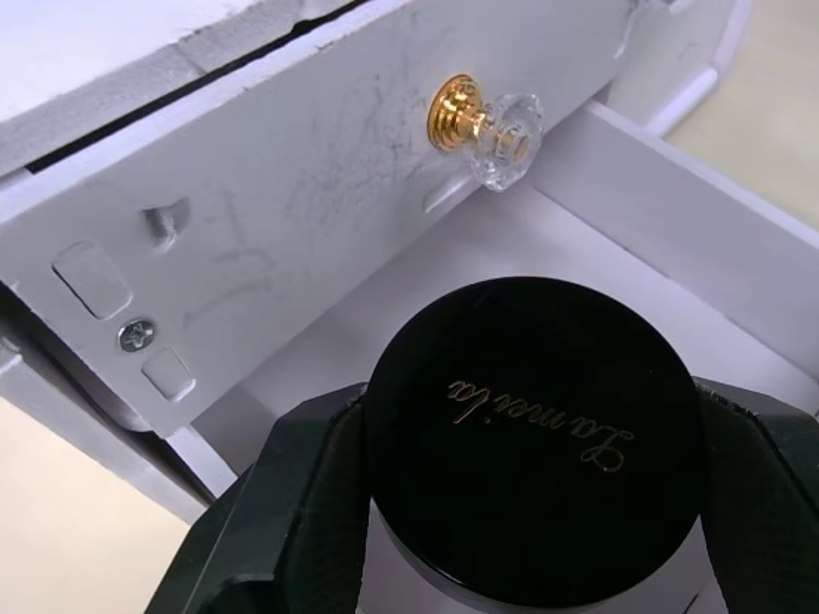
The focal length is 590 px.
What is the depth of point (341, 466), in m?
0.08
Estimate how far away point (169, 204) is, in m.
0.07
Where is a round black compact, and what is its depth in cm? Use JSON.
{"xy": [535, 440], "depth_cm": 8.3}
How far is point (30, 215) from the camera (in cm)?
6.1
